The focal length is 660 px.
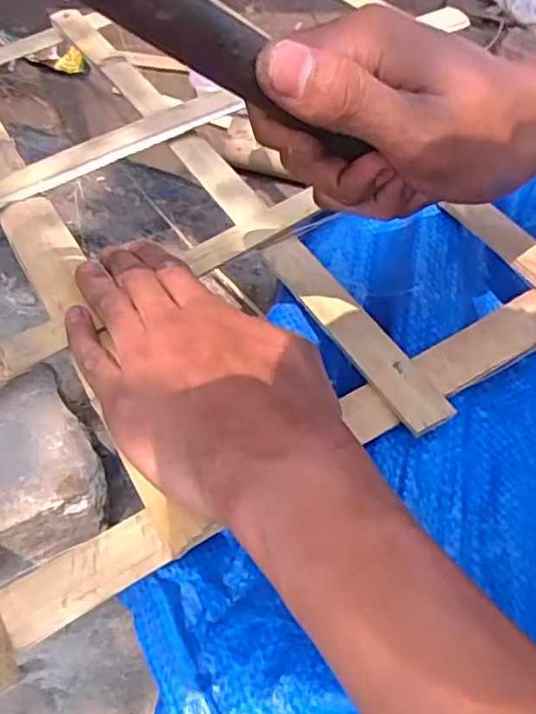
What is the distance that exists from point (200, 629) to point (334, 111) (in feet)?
0.696

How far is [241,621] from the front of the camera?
283 mm

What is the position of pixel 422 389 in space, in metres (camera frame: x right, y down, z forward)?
(0.070, 0.015, 0.309)

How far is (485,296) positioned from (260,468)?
21.9 centimetres

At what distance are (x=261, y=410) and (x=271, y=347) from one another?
41 mm

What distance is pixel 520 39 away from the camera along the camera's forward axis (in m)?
1.245

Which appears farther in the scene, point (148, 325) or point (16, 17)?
point (16, 17)

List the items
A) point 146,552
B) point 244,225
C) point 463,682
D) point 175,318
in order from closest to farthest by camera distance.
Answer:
point 463,682 → point 146,552 → point 175,318 → point 244,225

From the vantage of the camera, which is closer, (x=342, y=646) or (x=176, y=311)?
(x=342, y=646)

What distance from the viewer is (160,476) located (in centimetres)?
26.2

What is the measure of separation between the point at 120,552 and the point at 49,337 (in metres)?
0.116

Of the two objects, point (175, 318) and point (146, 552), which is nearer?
point (146, 552)

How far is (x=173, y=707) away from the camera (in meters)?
0.260

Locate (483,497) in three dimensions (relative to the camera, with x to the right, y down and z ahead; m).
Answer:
(0.097, 0.063, 0.305)

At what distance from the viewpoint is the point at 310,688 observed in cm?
26.0

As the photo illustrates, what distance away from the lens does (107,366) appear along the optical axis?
299 mm

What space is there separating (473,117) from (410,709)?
184 millimetres

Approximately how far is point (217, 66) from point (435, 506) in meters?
0.201

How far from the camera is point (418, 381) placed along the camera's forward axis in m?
0.312

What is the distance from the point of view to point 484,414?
338 mm

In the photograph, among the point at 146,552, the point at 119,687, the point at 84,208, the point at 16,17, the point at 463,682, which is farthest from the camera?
the point at 16,17

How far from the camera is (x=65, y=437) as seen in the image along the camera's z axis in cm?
32.5

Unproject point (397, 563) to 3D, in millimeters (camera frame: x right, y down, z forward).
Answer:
(38, 61, 200)
